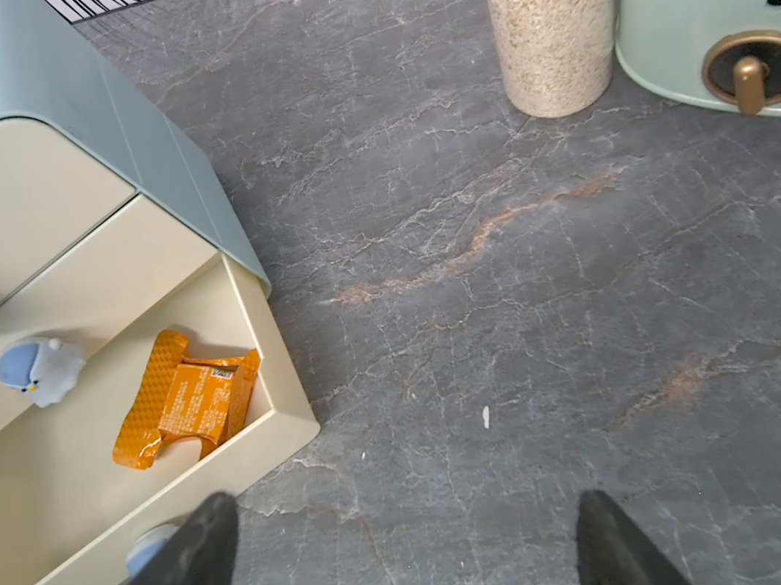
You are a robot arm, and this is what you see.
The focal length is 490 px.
Pushing the orange cookie packet located at (194, 395) rightward: does that bring it nearer the image centre?
yes

If I widen the canvas only on the side opposite where the orange cookie packet located at (194, 395) lies relative to the gripper, do I extend the right or left edge?
right

